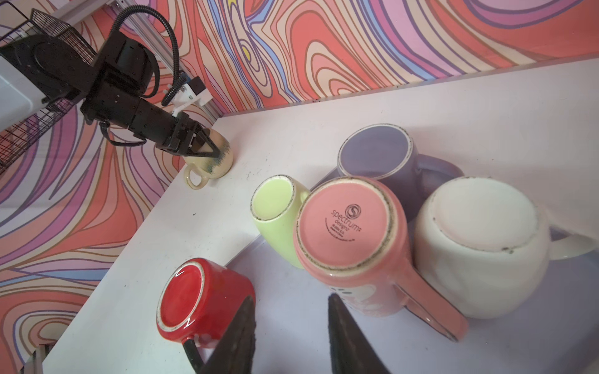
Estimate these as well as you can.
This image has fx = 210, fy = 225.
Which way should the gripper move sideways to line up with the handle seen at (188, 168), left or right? left
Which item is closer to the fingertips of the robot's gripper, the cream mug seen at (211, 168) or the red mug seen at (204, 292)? red mug
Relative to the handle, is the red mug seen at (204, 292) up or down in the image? down
